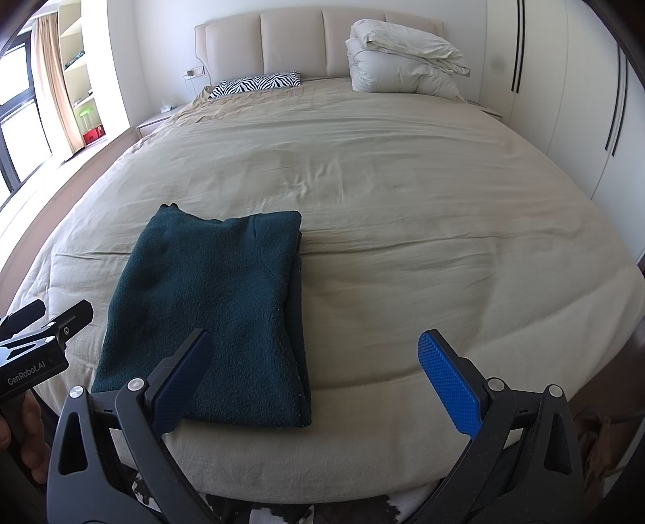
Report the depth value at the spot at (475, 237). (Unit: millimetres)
Approx. 354 mm.
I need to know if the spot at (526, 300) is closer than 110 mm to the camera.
No.
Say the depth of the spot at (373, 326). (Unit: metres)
Approx. 0.260 m.
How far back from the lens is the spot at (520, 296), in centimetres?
Approx. 27.3 cm.
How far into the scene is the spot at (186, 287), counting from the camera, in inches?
Approx. 9.8 in.
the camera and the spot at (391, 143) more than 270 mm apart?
Yes.
